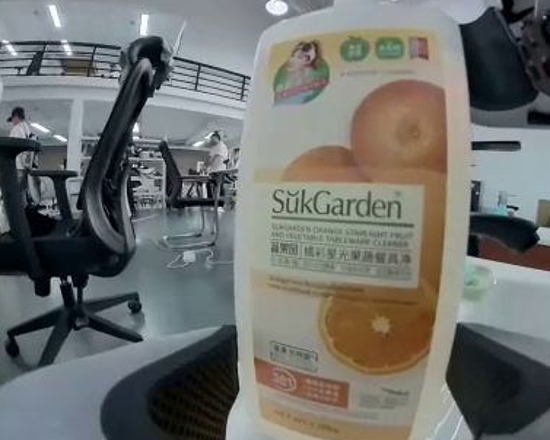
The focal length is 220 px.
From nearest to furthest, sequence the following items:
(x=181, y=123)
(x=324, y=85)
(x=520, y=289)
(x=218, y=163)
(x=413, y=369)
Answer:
1. (x=413, y=369)
2. (x=324, y=85)
3. (x=520, y=289)
4. (x=218, y=163)
5. (x=181, y=123)

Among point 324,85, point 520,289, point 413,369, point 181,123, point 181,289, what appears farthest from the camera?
point 181,123

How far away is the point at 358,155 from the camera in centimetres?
6.8

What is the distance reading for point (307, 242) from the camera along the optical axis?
7.4 cm

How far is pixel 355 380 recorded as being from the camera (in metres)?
0.066

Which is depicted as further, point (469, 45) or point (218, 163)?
point (218, 163)

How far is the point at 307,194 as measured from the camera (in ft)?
0.244

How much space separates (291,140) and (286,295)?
0.056 meters

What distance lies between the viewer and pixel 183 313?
1.097m

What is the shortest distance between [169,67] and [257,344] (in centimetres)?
107.1

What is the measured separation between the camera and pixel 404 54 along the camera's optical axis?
5.8cm

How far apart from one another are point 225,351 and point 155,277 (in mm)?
1673

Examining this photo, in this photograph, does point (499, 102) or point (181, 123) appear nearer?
point (499, 102)

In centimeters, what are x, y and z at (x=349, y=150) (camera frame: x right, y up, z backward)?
(2.4, 2.4, -7.0)

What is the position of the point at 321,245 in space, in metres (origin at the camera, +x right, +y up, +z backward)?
(0.015, -0.009, -0.072)

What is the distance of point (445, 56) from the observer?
51mm

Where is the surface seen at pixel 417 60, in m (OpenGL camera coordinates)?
(0.046, 0.058, -0.056)

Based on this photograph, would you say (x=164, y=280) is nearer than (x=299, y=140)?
No

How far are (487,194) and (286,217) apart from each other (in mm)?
3708

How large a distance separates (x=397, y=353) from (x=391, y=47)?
0.111 m

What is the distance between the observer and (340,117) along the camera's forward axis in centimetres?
7.7

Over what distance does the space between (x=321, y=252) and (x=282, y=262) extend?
0.052 feet

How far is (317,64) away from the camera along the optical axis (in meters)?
0.076
